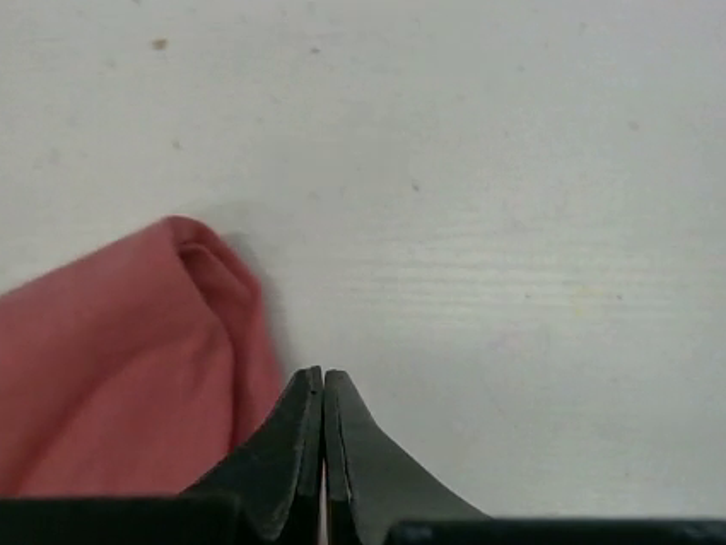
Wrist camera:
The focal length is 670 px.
Distance of the bench at pixel (487, 57) from the lens?
A) 42.4cm B) 27.5cm
B
How far is the brick-red t-shirt at pixel (28, 388) located from the bench at pixel (487, 57)?
A) 34.6cm B) 22.8cm
B
For this image, determine the depth of the brick-red t-shirt at pixel (28, 388).
A) 26.3cm B) 14.7cm
A
Are the camera and pixel (496, 427) separated by more than 40cm?
A) Yes B) No
B
how far away is pixel (99, 528) from the camera in this shot
A) 14.4cm B) 6.8cm C) 1.5cm D) 3.2cm
D
Say the depth of pixel (653, 327).
A) 13.9cm B) 26.2cm
B
distance camera pixel (598, 217)
A) 15.2cm B) 26.7cm
B
depth of pixel (74, 209)
A) 28.7cm B) 61.8cm C) 13.3cm
A
